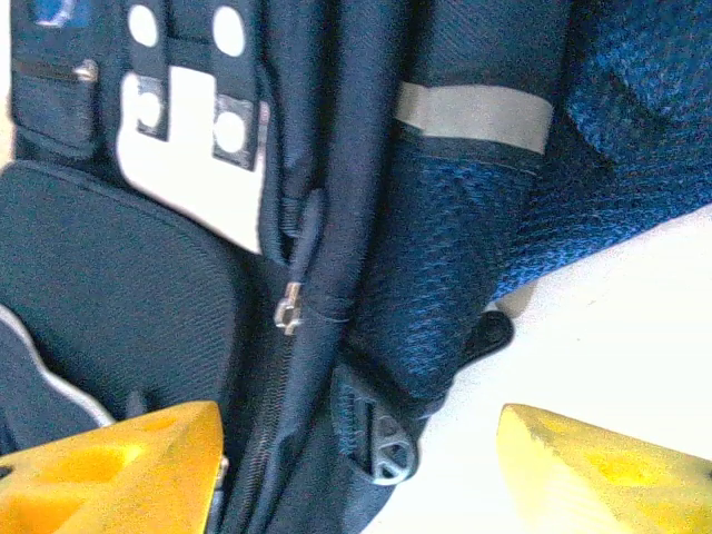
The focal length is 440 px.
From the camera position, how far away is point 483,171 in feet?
0.31

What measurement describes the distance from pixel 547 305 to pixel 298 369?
81 millimetres

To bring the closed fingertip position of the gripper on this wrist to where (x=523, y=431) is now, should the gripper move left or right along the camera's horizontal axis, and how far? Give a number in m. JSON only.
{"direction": "right", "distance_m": 0.029}

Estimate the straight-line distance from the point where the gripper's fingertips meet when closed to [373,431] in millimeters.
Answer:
29

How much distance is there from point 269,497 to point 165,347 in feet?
0.24

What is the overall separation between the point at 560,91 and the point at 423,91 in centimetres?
3.1

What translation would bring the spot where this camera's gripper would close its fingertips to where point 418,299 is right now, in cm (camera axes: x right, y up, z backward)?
(1.5, 2.5, -1.5)

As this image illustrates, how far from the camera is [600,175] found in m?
0.10

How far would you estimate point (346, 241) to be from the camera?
0.12 m

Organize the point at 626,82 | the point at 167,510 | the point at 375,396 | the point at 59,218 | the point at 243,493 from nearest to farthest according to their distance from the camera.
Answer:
the point at 167,510 → the point at 626,82 → the point at 375,396 → the point at 243,493 → the point at 59,218

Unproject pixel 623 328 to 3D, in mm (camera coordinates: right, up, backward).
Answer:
(77, -18, -124)

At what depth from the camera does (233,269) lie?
160 mm

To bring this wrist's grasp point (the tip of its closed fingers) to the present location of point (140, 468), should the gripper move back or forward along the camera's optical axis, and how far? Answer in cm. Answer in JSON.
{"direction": "back", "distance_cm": 2.9}

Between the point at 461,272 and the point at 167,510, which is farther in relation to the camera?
the point at 461,272

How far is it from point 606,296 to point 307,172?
0.312ft

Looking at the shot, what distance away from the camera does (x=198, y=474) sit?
3.16 inches

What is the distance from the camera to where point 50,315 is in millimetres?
246

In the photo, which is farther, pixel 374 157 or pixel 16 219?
pixel 16 219

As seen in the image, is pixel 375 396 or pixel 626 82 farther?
pixel 375 396

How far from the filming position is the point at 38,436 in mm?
246

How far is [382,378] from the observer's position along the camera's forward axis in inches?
4.74

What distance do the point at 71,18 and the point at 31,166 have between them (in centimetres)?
9.2

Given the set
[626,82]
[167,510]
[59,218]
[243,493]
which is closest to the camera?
[167,510]

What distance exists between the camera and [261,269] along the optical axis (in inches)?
6.32

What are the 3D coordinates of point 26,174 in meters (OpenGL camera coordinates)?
(-0.196, 0.056, -0.259)

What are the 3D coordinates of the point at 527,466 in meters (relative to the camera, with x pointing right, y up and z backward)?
(0.031, -0.035, -0.077)

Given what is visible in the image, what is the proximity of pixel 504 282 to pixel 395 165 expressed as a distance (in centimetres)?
4.4
